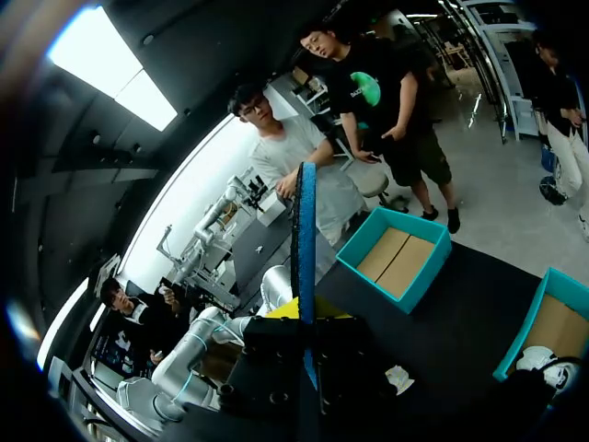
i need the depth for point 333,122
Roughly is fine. Roughly 420 cm from the viewpoint.
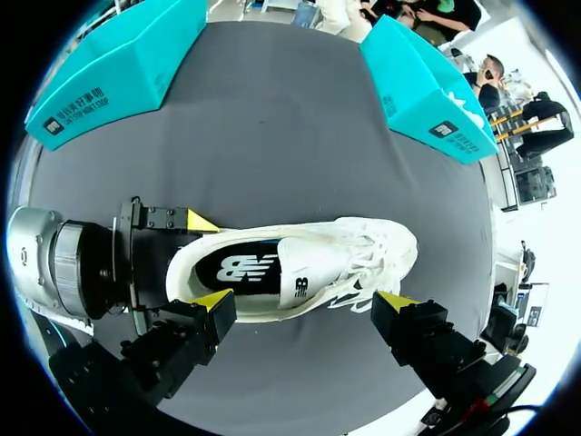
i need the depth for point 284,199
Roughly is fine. Roughly 23 cm from the viewpoint.
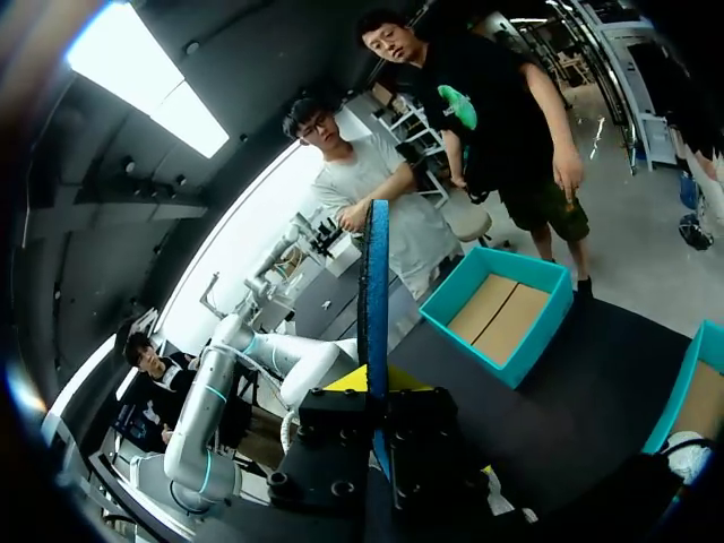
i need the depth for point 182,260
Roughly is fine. Roughly 365 cm from the viewpoint.
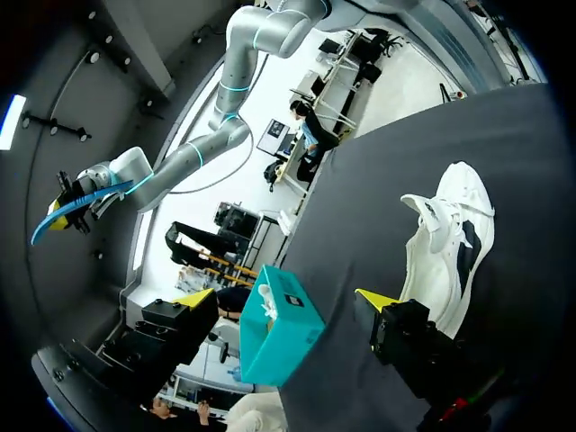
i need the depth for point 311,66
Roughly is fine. Roughly 303 cm from the viewpoint.
